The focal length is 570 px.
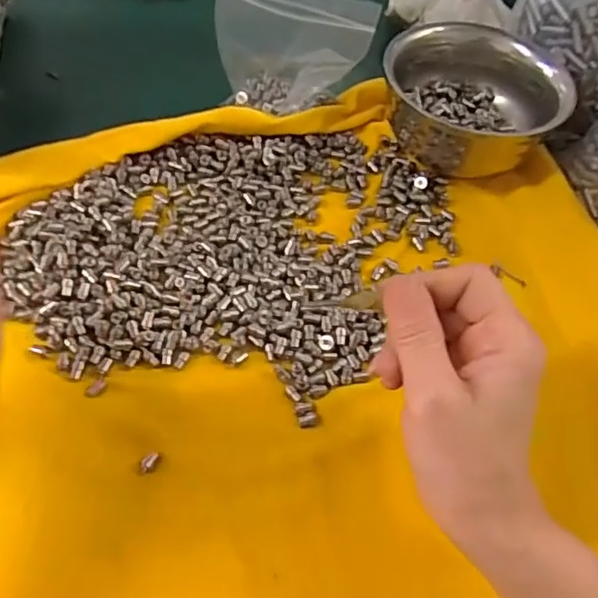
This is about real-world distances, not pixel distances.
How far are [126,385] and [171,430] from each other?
0.121ft

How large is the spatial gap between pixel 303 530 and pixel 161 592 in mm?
69

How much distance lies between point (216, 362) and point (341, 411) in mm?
74

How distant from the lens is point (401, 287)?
0.230 meters

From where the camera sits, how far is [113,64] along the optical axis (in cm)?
53.2

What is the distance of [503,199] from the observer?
40.5 centimetres

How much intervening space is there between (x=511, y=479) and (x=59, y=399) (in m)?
0.224

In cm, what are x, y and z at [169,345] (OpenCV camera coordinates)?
(-7.2, 2.6, 32.0)

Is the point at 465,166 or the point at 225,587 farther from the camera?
the point at 465,166

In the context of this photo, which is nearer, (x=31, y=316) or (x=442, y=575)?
(x=442, y=575)

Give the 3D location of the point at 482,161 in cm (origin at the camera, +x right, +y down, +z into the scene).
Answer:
(12.3, -9.3, 38.7)

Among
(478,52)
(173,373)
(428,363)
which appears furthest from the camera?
(478,52)

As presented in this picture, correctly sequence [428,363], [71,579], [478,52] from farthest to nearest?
[478,52] → [71,579] → [428,363]

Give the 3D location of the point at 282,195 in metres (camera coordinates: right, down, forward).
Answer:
(-0.011, -0.070, 0.390)

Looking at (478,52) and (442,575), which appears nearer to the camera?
(442,575)

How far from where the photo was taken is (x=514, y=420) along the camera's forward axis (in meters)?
0.218

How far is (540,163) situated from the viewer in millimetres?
396

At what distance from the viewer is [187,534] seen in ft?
0.886

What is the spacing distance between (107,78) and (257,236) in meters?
0.282

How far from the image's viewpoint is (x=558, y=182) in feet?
1.279

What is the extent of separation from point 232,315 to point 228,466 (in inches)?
3.35

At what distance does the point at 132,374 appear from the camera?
0.314 m

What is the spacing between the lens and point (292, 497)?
0.284 m
